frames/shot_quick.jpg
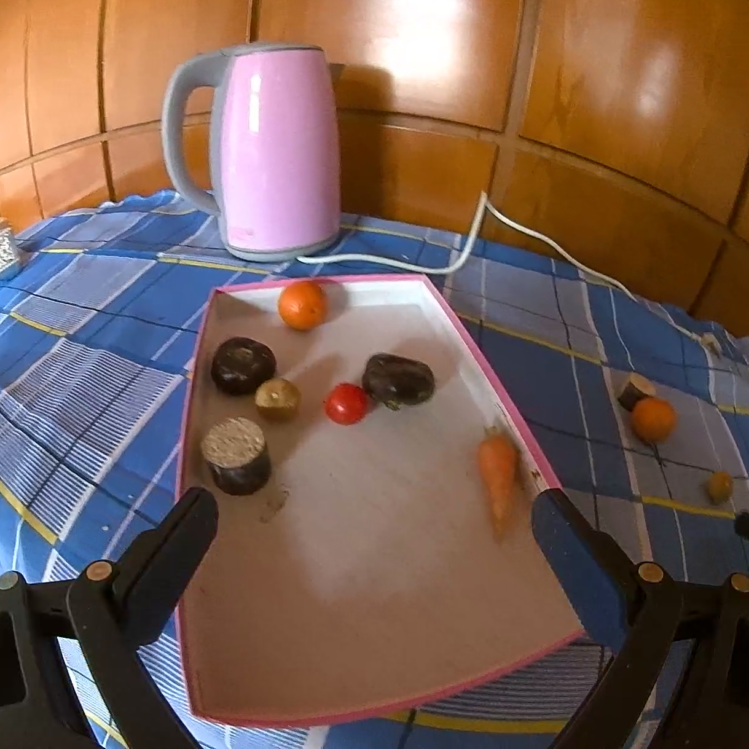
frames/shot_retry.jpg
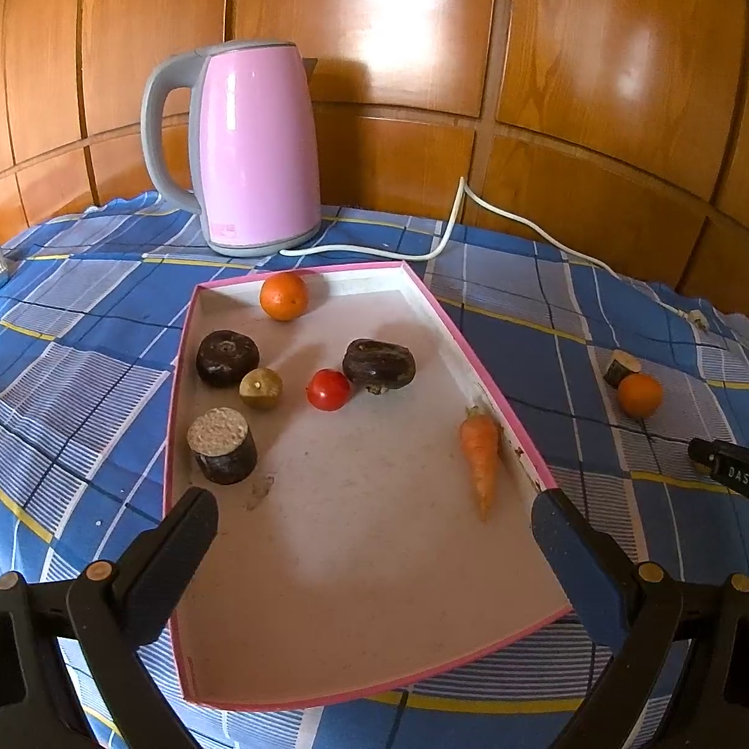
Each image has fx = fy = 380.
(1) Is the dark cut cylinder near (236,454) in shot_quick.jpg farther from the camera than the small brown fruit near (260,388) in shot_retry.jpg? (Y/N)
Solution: N.
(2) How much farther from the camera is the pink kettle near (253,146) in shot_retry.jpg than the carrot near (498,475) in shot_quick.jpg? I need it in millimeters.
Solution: 113 millimetres.
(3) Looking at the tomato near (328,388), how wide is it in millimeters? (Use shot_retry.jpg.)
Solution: ~27 millimetres.
